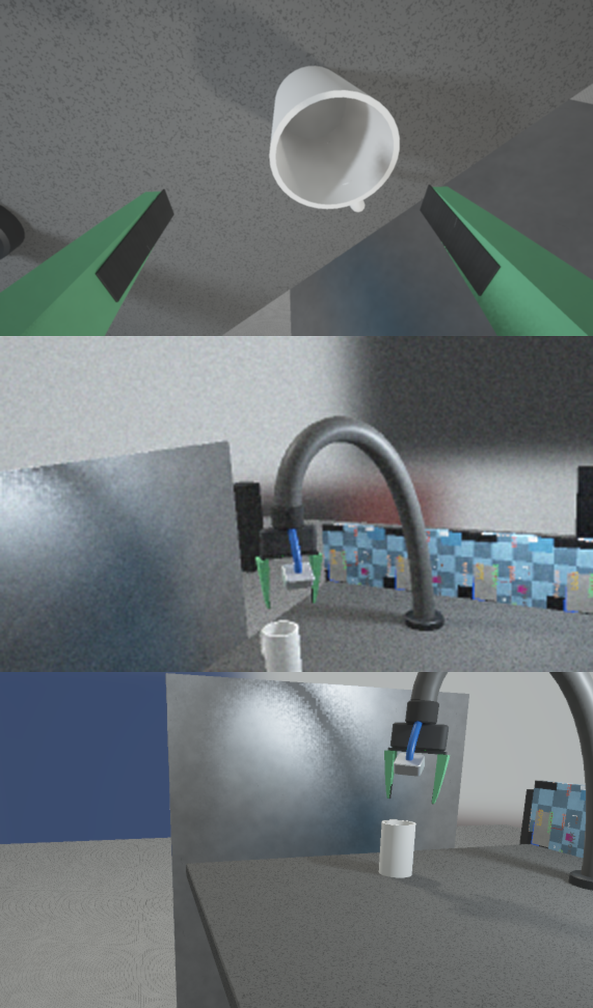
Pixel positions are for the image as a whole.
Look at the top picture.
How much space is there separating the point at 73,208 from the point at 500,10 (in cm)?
45.2

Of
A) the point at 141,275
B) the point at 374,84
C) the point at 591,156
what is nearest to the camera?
the point at 374,84

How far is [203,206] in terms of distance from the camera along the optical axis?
0.266m

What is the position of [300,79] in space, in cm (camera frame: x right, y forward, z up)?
(0.3, 15.8, 6.0)

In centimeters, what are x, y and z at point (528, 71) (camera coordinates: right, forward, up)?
(21.2, 21.3, 8.8)

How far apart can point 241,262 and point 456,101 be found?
1.019 ft

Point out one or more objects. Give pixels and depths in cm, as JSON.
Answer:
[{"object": "mug", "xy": [330, 141], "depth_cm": 21.3}]

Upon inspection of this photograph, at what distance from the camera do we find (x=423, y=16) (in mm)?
187

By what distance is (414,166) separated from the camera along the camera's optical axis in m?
0.256

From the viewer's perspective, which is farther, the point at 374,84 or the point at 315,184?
the point at 374,84

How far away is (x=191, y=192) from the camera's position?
25.6 cm

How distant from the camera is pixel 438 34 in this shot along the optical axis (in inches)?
7.65

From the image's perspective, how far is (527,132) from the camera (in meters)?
0.594

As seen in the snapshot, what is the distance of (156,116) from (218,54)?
3.21 inches

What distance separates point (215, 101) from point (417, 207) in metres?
0.670

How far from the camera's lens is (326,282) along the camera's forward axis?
0.767 meters

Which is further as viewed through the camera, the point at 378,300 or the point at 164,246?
the point at 378,300

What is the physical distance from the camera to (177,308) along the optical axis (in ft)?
1.166
